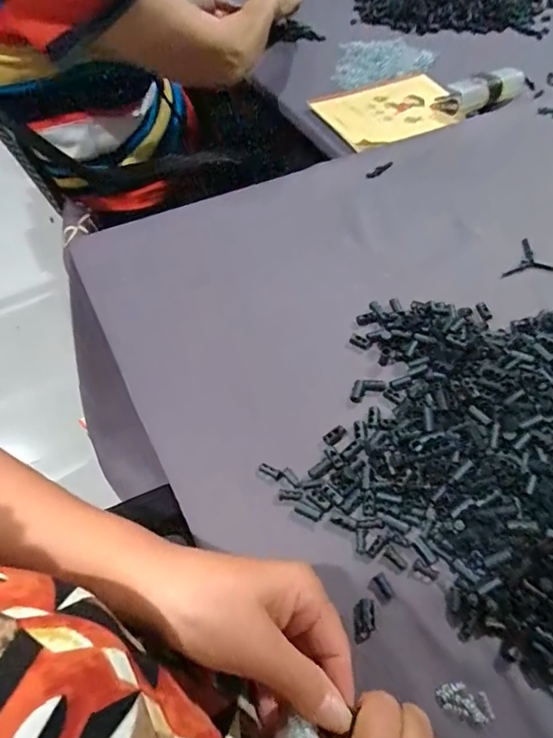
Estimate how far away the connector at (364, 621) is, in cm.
30.7
